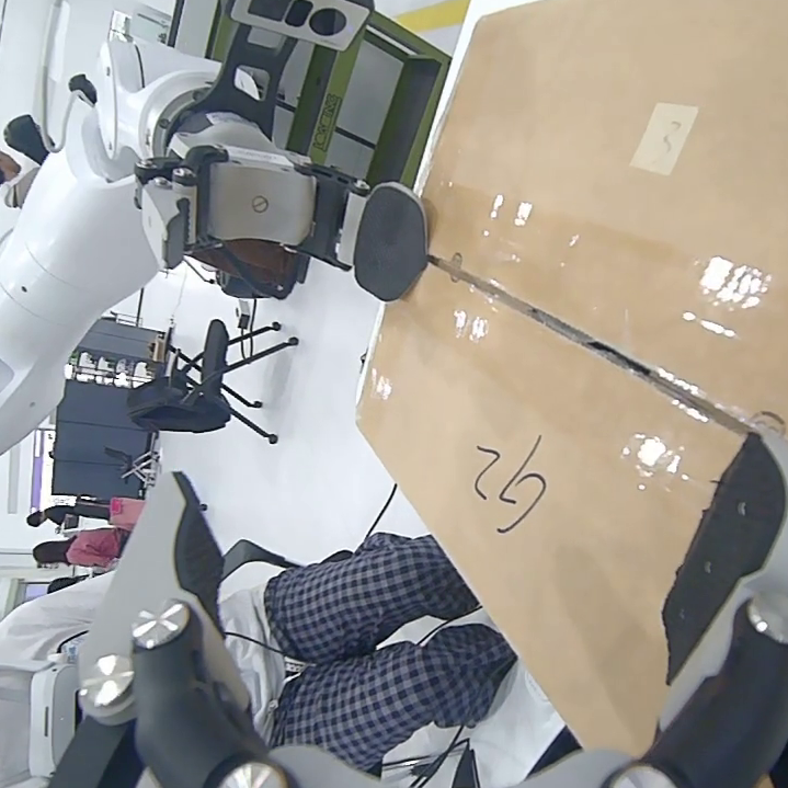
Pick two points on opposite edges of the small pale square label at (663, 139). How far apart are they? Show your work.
Actual span ≈ 2.2 cm
Edges: (650, 171), (679, 104)
Apparent span = √((679 − 650)² + (171 − 104)²) = 73 px
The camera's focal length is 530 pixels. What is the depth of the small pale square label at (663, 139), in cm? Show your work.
Depth = focal length × actual span / apparent span = 530 × 2.2 / 73 = 16.0 cm
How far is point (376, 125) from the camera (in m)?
1.591
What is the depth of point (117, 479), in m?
4.583
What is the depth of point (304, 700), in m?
0.880
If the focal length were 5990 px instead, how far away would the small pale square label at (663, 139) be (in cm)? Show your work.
Depth = focal length × actual span / apparent span = 5990 × 2.2 / 73 = 180.5 cm
